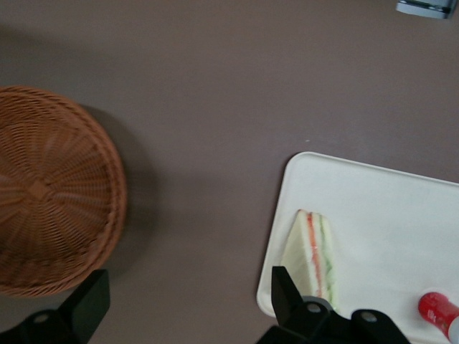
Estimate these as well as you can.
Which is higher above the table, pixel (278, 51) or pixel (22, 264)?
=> It's pixel (22, 264).
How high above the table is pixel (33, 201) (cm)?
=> Its height is 1.8 cm.
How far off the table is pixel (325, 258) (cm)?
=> It's 6.0 cm up.
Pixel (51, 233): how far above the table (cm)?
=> Its height is 1.7 cm.
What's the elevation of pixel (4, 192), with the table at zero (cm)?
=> It's 1.9 cm up.
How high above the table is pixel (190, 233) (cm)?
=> Its height is 0.0 cm.
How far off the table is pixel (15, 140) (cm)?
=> It's 1.7 cm up.
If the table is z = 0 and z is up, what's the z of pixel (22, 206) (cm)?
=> Its height is 1.8 cm.
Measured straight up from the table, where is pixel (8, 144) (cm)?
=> Its height is 1.8 cm.
